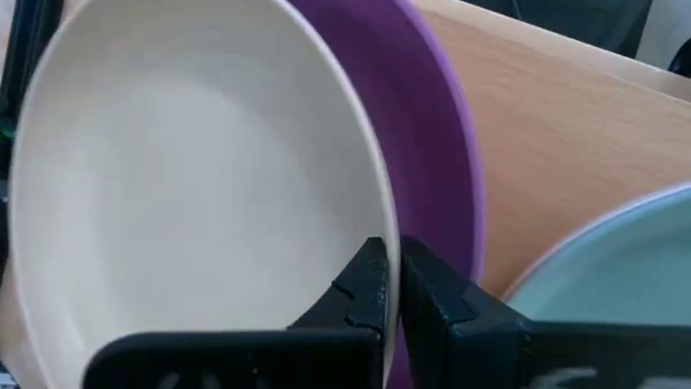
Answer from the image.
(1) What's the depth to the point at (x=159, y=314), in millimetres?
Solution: approx. 168 mm
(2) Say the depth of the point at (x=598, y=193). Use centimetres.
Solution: approx. 12.7 cm
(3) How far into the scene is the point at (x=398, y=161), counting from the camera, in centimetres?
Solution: approx. 15.3 cm
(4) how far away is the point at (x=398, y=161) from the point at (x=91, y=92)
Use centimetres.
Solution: approx. 13.9 cm
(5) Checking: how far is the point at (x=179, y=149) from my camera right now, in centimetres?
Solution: approx. 16.3 cm
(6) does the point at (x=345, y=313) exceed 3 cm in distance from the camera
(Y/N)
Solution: Y
